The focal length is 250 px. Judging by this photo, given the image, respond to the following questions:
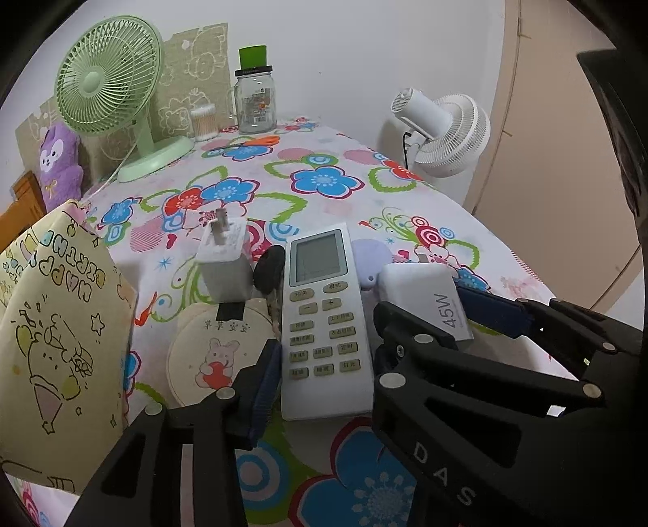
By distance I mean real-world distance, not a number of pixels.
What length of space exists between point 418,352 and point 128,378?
0.170m

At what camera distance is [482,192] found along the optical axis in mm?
985

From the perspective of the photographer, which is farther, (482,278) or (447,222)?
(447,222)

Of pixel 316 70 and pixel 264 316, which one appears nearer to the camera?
pixel 264 316

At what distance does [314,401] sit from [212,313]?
88 mm

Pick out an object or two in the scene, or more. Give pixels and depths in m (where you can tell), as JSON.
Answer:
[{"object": "green fan", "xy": [109, 89]}, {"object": "purple plush", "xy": [61, 166]}, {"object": "round bunny coaster", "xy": [215, 349], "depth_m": 0.128}, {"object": "white plug adapter", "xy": [225, 264], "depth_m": 0.126}, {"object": "jar", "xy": [255, 97], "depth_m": 0.359}, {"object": "yellow gift bag", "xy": [57, 333]}]

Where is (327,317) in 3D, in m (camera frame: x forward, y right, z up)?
(0.115, 0.001, -0.016)

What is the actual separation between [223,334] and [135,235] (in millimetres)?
186

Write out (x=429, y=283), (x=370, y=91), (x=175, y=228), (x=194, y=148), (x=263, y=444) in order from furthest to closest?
1. (x=370, y=91)
2. (x=194, y=148)
3. (x=175, y=228)
4. (x=429, y=283)
5. (x=263, y=444)

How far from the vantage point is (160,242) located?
0.200 m

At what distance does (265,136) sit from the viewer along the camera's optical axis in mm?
395

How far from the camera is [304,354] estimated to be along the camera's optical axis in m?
0.107

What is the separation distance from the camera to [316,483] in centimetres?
9.1

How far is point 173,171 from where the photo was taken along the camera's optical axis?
315mm

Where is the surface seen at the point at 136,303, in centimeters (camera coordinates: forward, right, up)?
(15.5, -15.0, -1.6)

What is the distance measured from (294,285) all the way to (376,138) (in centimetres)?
75.9

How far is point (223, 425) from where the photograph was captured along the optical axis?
6.1cm

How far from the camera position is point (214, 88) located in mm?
396
